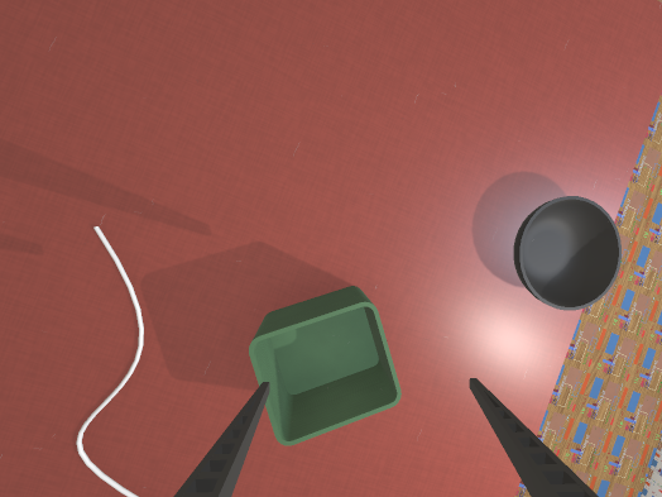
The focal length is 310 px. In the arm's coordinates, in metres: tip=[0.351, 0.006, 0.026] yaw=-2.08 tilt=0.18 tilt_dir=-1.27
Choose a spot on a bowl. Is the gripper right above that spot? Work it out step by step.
Bowl: at (567, 253)
Spot straight below the gripper: (346, 322)
Gap right in the image: about 0.225 m
Gap up in the image: about 0.057 m
Image right, in the arm's axes = (cos(yaw), sin(yaw)) = (cos(-2.08), sin(-2.08)) = (-0.487, -0.873)
Image up, in the arm's axes = (-sin(yaw), cos(yaw)) = (0.873, -0.487)
Move = gap right * image right + gap up * image up = 0.225 * (-0.487, -0.873) + 0.057 * (0.873, -0.487) = (-0.060, -0.224) m
New position = tip + move = (0.351, 0.006) + (-0.060, -0.224) = (0.291, -0.218) m
Length of the move = sqrt((-0.060)^2 + (-0.224)^2) = 0.232 m
Lined up (within 0.02 m)? 0.232 >= 0.02, so no
